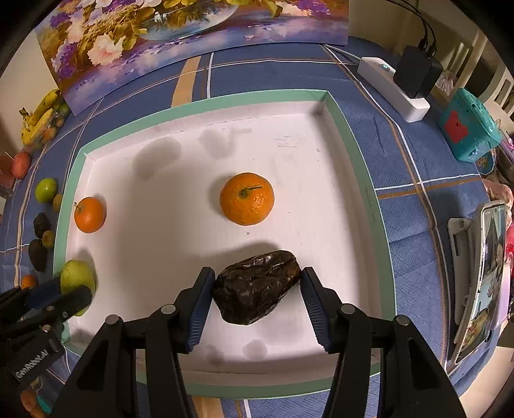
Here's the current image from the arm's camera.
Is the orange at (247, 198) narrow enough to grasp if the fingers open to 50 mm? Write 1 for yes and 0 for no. 1
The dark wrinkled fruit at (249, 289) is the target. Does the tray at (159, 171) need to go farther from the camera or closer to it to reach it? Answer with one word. closer
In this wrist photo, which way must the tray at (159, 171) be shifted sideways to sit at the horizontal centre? right
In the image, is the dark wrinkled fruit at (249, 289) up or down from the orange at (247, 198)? down
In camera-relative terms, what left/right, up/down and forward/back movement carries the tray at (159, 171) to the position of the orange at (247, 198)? 85 mm to the right, then 32 mm down, then 45 mm back
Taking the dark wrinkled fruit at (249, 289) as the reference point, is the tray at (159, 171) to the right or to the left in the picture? left
